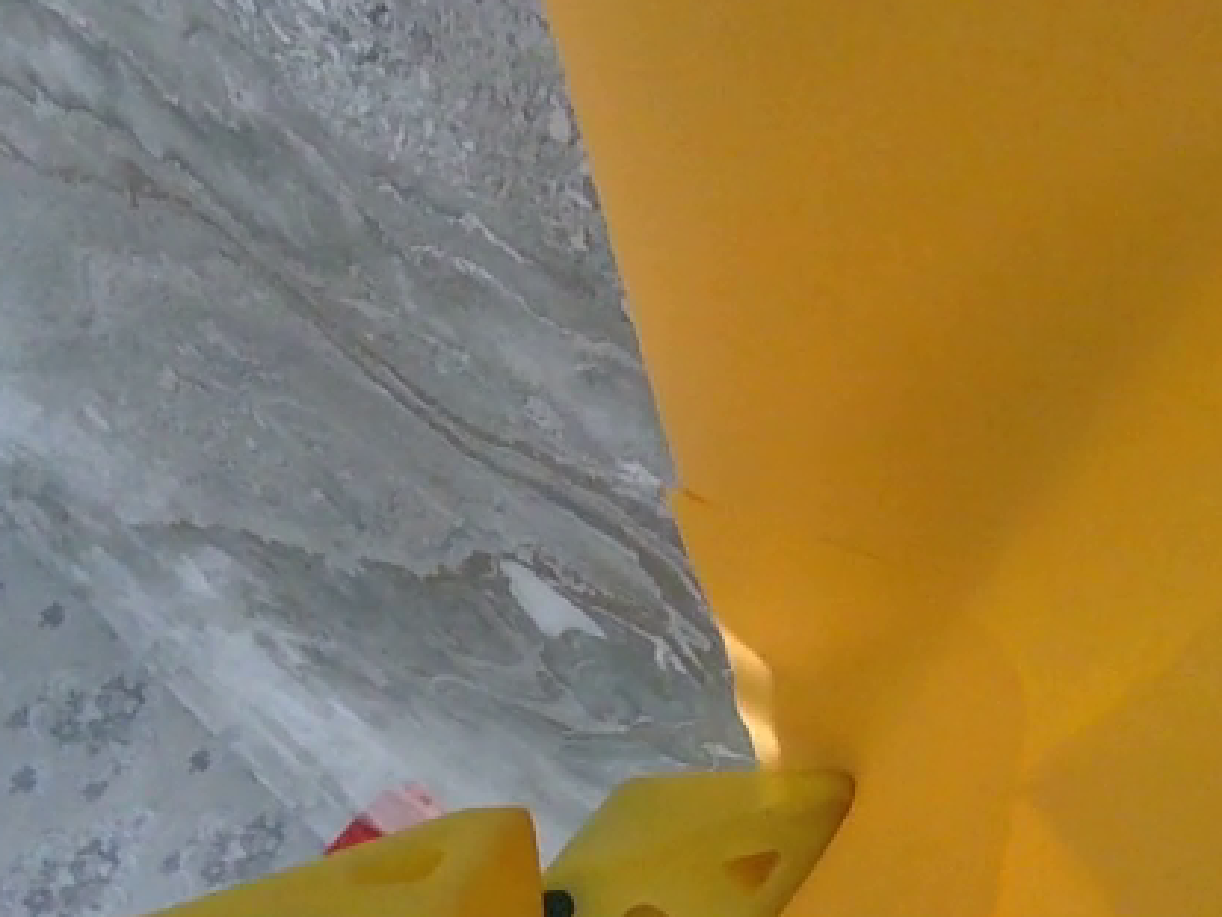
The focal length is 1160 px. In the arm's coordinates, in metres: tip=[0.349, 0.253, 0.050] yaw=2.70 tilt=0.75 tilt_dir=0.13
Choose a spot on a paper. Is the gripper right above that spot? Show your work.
Paper: pixel (1146, 303)
Going straight down, the gripper lands at: (970, 601)
Error right in the image ≈ 0.008 m
Error up in the image ≈ 0.040 m
Image right, in the arm's axes = (cos(yaw), sin(yaw)) = (cos(2.70), sin(2.70)) = (-0.904, 0.427)
Image up, in the arm's axes = (-sin(yaw), cos(yaw)) = (-0.427, -0.904)
Move = error right · image right + error up · image up = 0.008 · (-0.904, 0.427) + 0.040 · (-0.427, -0.904) = (-0.024, -0.033) m
Goal = tip + move = (0.349, 0.253) + (-0.024, -0.033) = (0.325, 0.220) m
Length of the move = √((-0.024)² + (-0.033)²) = 0.041 m
Lined up (within 0.02 m)? 0.041 ≥ 0.02, so no
